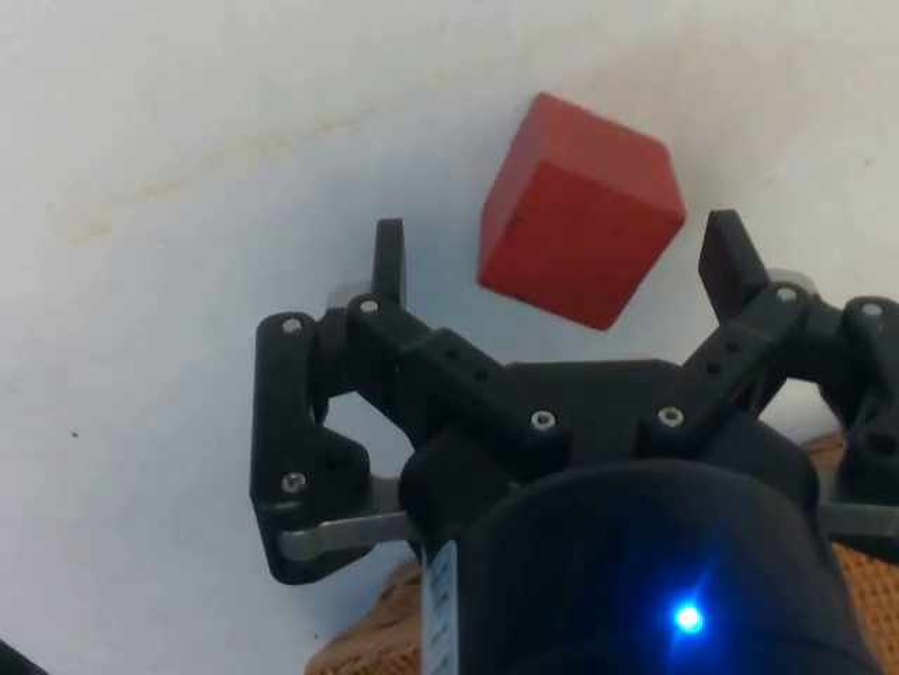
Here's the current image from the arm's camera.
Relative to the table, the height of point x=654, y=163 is 2.6cm.
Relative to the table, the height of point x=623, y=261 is 5.6cm.
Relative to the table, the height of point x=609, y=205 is 5.6cm.
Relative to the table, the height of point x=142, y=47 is 0.0cm.
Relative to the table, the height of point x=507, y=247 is 5.5cm.
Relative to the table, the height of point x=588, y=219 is 5.6cm.
